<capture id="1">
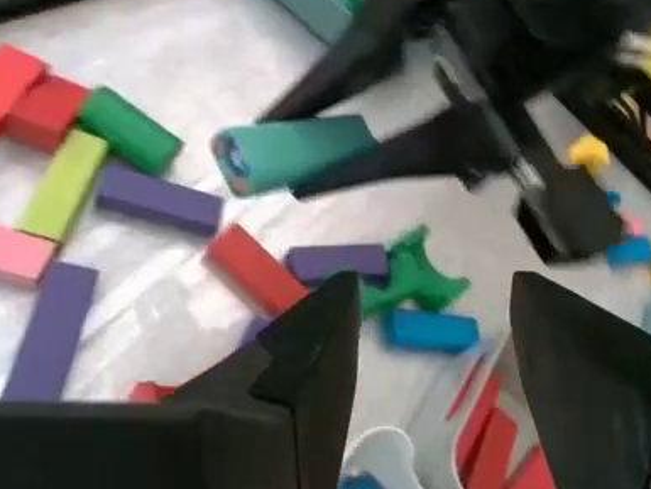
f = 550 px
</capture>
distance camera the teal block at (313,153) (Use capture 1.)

8.2in

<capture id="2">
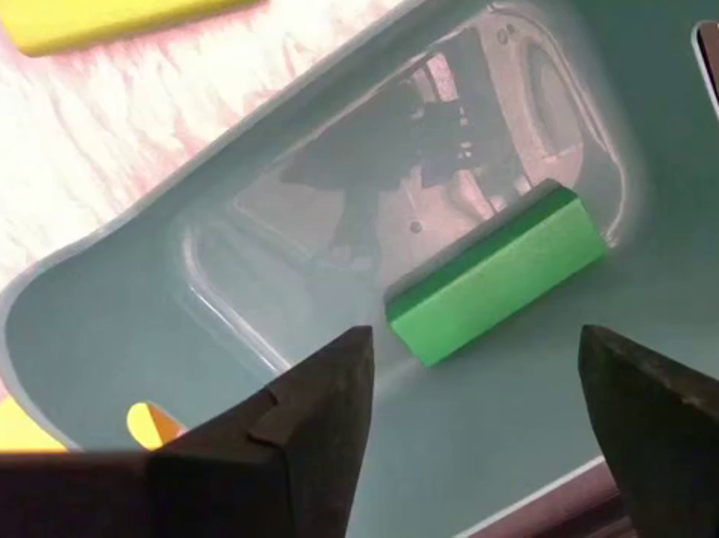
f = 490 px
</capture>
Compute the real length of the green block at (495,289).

3.6in

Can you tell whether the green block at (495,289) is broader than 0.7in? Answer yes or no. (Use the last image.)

Yes

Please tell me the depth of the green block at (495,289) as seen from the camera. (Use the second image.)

8.0in

